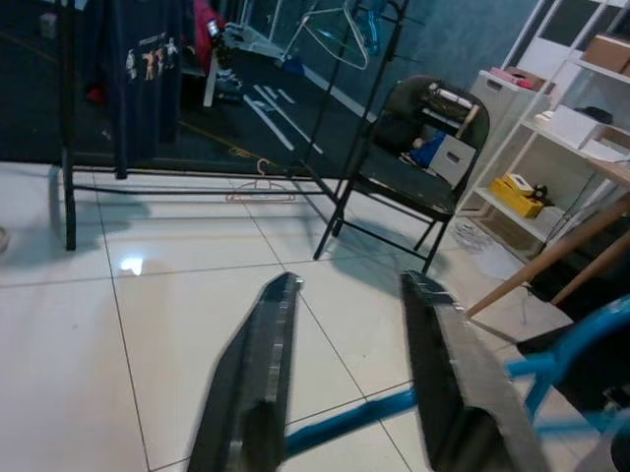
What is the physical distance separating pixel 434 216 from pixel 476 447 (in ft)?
4.280

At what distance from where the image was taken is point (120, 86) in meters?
0.943

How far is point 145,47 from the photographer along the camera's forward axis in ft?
3.215

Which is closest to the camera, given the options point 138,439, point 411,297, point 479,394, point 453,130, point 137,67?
point 479,394

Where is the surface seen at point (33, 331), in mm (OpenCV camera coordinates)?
(-627, 215, 879)

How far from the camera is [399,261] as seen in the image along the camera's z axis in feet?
5.416

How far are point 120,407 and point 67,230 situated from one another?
1.688 feet

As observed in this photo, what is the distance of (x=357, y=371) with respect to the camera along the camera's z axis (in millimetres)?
1105

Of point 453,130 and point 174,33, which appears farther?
point 453,130

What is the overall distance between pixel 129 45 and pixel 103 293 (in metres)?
0.606

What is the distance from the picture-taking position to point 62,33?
2.905 feet

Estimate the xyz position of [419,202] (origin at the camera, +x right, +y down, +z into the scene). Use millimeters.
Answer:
(326, -105, 1309)

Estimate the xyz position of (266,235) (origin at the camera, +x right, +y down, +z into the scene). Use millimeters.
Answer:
(-192, 4, 1460)

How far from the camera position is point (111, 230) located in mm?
1209

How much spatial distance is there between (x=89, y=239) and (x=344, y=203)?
2.680ft

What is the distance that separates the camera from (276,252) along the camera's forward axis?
140.4 centimetres

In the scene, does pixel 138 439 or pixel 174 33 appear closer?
pixel 138 439

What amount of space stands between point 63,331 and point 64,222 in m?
0.403

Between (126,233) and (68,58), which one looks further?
(126,233)

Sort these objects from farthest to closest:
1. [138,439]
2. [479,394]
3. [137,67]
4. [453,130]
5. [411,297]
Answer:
1. [453,130]
2. [137,67]
3. [138,439]
4. [411,297]
5. [479,394]

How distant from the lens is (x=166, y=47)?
103.9 cm

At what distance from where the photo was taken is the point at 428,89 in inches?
56.97

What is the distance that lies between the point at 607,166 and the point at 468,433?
162.4cm
